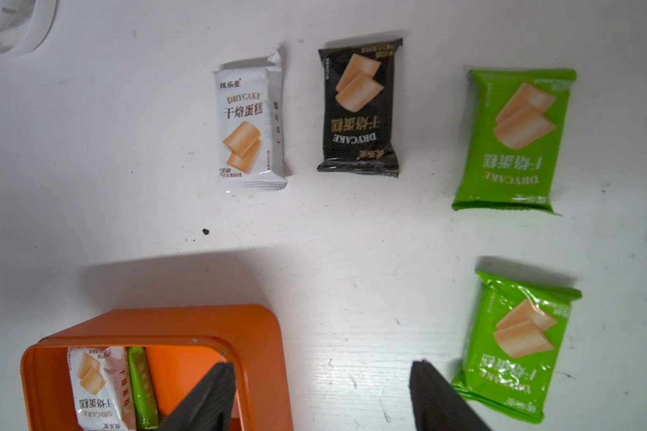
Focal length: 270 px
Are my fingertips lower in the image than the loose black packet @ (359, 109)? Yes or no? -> yes
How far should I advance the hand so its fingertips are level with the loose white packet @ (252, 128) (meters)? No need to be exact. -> about 0.13 meters
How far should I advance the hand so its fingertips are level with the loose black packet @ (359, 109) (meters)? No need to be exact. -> about 0.12 meters
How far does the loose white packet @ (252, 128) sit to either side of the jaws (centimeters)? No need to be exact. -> 5 centimeters to the left
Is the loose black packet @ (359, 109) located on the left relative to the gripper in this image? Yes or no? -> no
